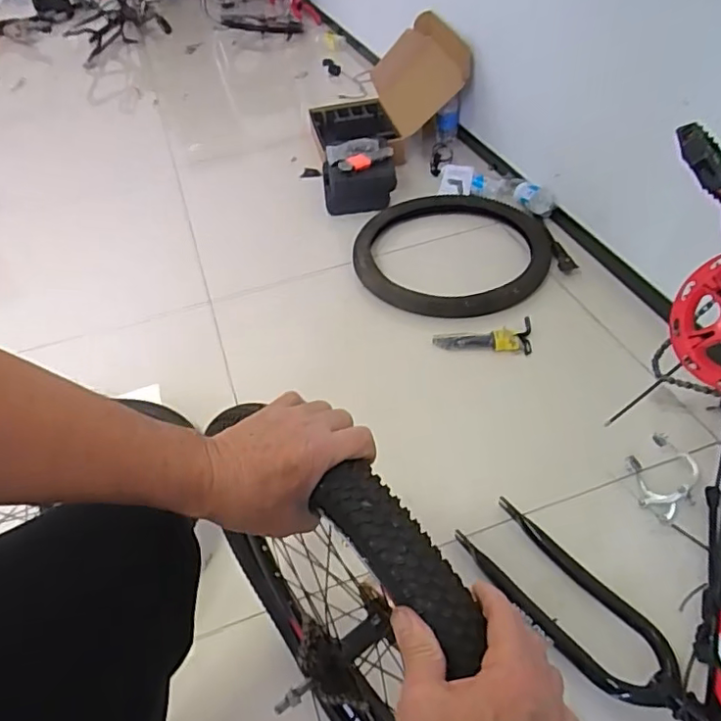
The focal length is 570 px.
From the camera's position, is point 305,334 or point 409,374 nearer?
point 409,374

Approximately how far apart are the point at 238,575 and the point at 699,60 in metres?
1.526

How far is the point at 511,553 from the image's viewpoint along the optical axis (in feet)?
2.974

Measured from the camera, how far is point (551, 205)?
1.409m

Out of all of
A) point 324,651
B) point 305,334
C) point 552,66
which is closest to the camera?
point 324,651

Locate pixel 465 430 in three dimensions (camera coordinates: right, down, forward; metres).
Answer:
(0.195, 0.130, 1.062)

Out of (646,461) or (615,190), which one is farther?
(615,190)

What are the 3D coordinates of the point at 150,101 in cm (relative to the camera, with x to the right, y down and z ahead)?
(-90.6, -111.7, 247.6)

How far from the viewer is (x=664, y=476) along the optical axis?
933 millimetres

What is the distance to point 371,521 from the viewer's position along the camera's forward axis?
39.8 cm

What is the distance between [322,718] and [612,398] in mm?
691

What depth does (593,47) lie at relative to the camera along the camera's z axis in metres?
1.399

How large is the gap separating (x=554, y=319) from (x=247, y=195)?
161.7cm

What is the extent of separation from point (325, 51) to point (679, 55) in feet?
4.687

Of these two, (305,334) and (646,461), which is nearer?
(646,461)

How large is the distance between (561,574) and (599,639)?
0.098m

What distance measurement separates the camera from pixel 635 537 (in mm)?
890

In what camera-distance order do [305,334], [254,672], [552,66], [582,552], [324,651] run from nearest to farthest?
[324,651], [254,672], [582,552], [305,334], [552,66]

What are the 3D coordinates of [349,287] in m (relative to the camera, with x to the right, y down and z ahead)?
(-0.027, -0.174, 1.368)

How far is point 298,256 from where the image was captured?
238.4 centimetres

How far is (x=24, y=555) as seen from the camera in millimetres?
415

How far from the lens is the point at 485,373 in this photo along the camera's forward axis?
3.729 ft

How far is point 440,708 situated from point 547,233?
1.243m
